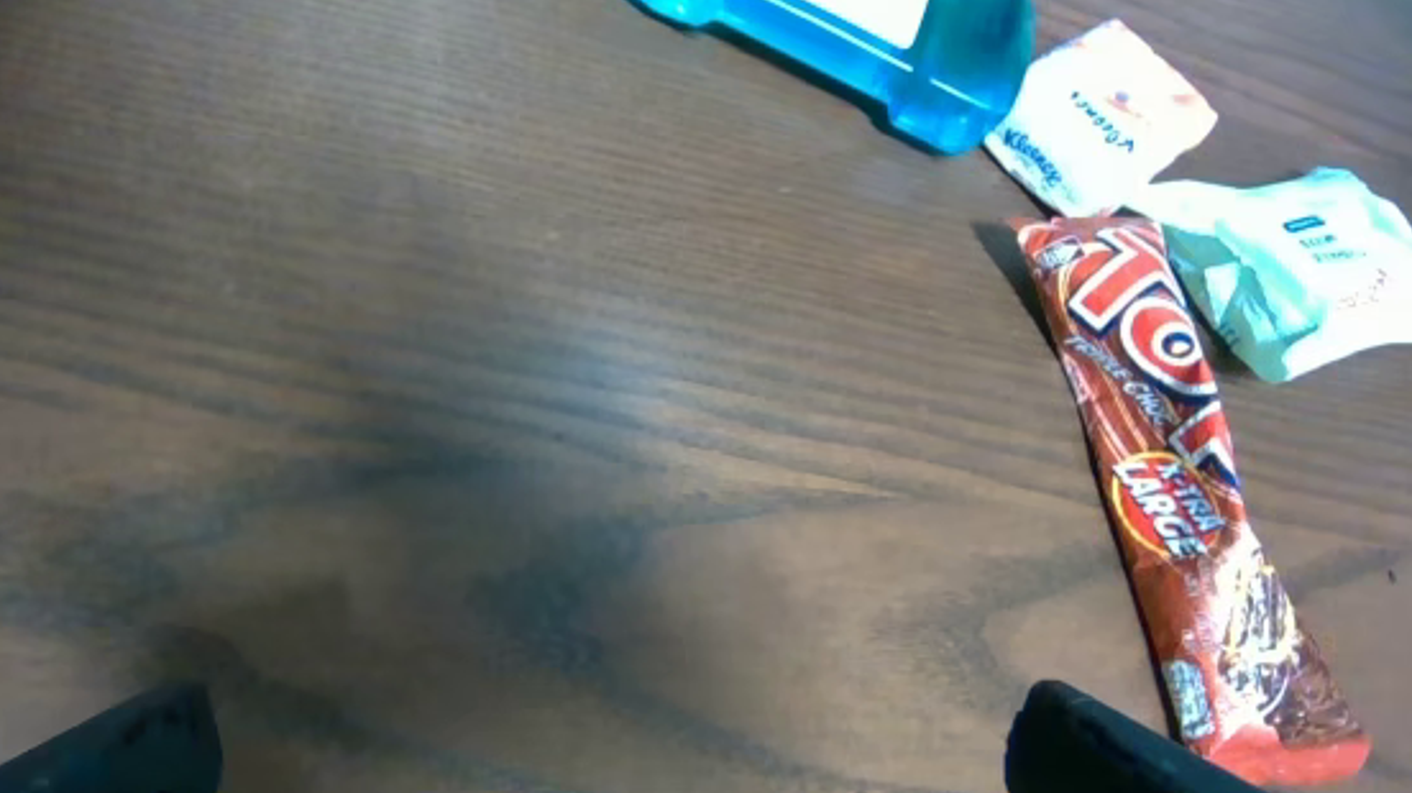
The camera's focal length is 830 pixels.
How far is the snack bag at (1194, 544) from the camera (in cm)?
22.7
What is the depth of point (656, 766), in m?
0.182
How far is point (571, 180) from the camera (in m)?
0.235
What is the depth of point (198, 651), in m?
0.167
